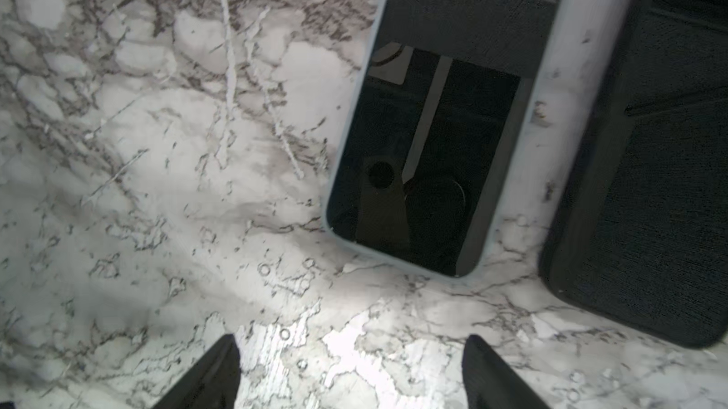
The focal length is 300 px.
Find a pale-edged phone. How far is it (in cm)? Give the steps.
Position in the image: (443, 107)
Edges: (369, 59), (527, 107)
Apparent span = √((527 - 369)² + (107 - 59)²) = 165 px
True span ≈ 7.0 cm
Distance = focal length · true span / apparent span = 300 · 7.0 / 165 = 12.7 cm
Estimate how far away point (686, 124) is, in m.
0.124
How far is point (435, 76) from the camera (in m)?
0.132
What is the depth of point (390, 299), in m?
0.144
